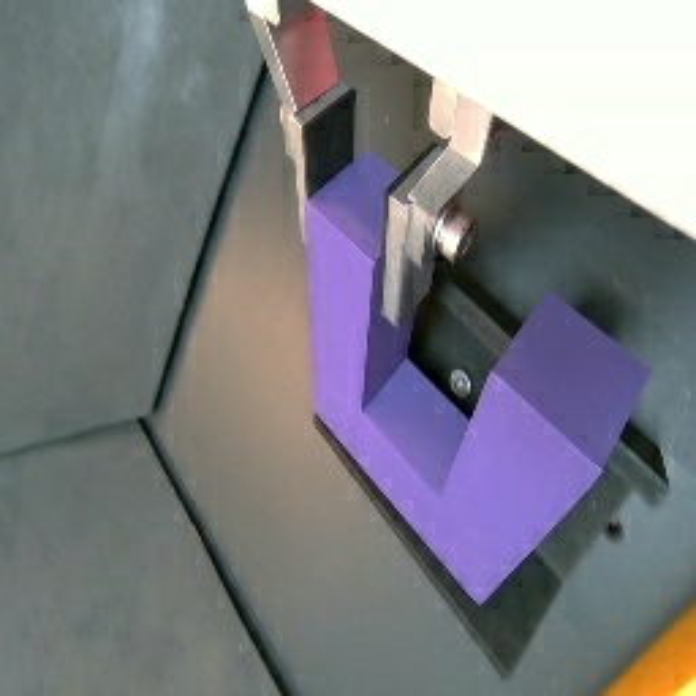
Q1. Tell me: pixel (392, 110) or the block at (436, 395), which is nearer the camera? Tell me briefly.
A1. The block at (436, 395) is closer to the camera.

Q2. dist the block at (436, 395) to the black holder at (575, 555)? Tell me briefly.
A2. Just about 7.8 cm.

Q3. the black holder at (575, 555) vs pixel (517, 66), which is further away
Tell me briefly.
A3. The black holder at (575, 555) sits farther back.

Q4. Which object has the greater depth, pixel (346, 137) or pixel (488, 357)? Tell me briefly.
A4. Pixel (488, 357) is farther.

Q5. What's the depth of pixel (25, 265) in this frame? Tell me briefly.
A5. Estimated at 30.5 cm.

